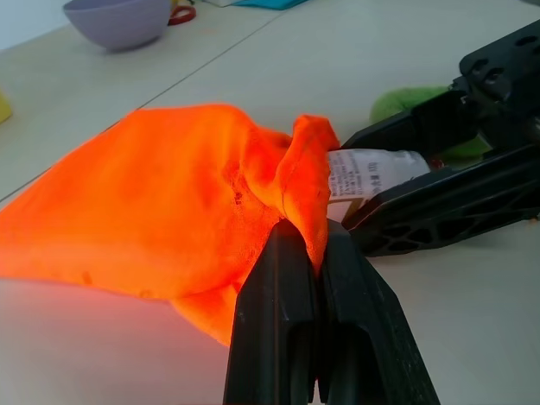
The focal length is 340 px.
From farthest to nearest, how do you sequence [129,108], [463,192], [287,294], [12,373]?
[129,108] → [12,373] → [463,192] → [287,294]

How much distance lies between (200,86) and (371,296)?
1.014ft

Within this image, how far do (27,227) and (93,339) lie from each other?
0.221 ft

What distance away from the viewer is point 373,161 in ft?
0.43

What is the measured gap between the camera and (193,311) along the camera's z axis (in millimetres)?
132

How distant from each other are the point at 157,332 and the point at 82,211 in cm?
6.9

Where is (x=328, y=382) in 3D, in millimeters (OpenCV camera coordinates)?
(11, 34, 64)

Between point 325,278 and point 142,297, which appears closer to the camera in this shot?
point 325,278

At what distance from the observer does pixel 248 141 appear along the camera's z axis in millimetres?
130

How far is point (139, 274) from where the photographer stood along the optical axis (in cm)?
14.1

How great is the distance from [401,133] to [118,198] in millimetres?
134

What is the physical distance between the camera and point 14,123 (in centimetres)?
33.5

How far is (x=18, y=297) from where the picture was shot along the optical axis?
170mm

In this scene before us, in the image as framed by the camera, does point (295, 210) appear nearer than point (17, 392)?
Yes

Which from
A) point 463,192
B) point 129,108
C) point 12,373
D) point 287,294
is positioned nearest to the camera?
point 287,294

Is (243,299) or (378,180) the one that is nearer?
(243,299)

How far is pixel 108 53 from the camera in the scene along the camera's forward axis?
0.46 metres

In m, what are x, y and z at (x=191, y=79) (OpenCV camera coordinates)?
(-0.080, -0.127, 0.349)

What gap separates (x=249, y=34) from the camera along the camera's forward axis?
17.10 inches

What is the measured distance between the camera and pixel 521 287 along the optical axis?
133 millimetres

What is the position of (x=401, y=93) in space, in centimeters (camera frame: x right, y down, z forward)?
(8.5, -7.1, 22.1)

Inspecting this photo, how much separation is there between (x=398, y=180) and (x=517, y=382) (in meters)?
0.08

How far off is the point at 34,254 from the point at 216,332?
10.6cm
